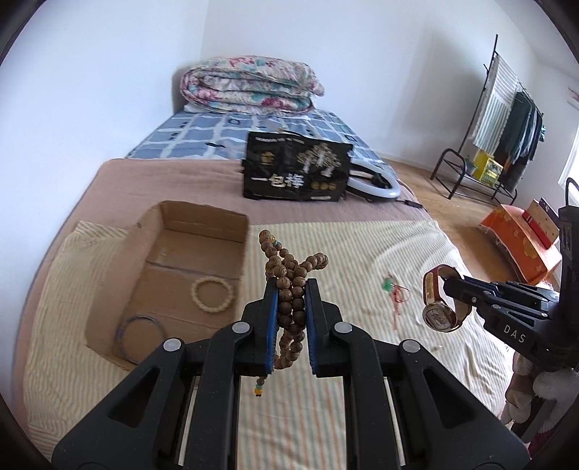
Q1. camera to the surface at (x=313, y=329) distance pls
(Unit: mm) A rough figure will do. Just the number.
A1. 76

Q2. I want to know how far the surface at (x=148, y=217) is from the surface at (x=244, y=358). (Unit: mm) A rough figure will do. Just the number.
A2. 327

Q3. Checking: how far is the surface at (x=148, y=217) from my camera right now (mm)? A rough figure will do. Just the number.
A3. 306

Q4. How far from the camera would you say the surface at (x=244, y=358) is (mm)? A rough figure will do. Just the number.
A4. 62

